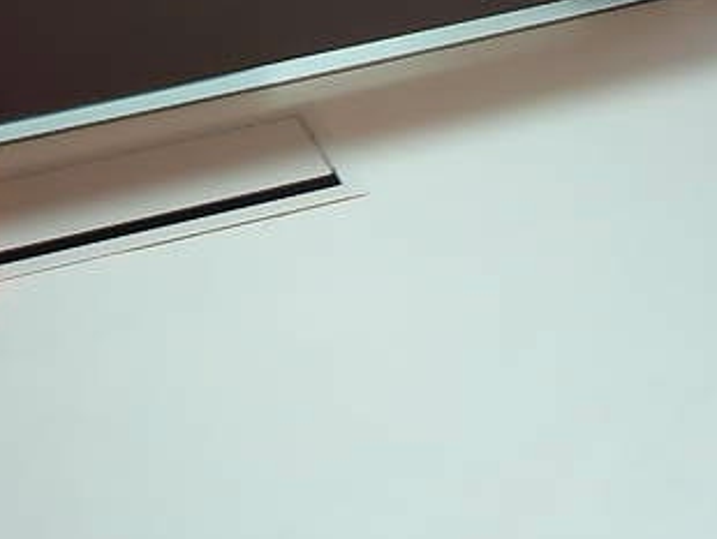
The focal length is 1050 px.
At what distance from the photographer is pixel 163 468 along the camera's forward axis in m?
0.446

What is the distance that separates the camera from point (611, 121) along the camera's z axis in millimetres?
647

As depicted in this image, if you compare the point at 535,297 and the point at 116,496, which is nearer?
the point at 116,496

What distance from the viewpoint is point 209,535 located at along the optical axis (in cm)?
41.8

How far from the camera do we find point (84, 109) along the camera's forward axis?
27.47 inches

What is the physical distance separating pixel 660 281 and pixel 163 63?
13.20 inches

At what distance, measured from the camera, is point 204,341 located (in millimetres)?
509

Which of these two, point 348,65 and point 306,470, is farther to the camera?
point 348,65

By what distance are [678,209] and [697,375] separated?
0.127 metres

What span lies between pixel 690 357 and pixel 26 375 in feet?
1.012

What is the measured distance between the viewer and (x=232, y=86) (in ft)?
2.340

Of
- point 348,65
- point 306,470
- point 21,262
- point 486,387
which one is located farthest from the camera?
point 348,65

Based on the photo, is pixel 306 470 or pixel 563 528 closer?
pixel 563 528

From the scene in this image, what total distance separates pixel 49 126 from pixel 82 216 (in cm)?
11.5

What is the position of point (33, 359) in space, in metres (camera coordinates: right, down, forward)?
(-0.159, 0.044, 0.506)

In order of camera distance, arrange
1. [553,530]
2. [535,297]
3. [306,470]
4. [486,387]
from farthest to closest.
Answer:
[535,297] > [486,387] > [306,470] > [553,530]

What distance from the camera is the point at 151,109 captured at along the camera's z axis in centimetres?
69.4

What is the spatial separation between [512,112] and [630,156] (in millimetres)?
83

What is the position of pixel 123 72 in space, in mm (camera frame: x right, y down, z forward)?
(-150, -125, 658)

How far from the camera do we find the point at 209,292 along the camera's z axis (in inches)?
21.18

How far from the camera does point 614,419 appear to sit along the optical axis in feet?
1.494

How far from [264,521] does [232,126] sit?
31.8cm

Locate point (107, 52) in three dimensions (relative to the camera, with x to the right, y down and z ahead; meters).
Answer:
(-0.157, -0.136, 0.646)
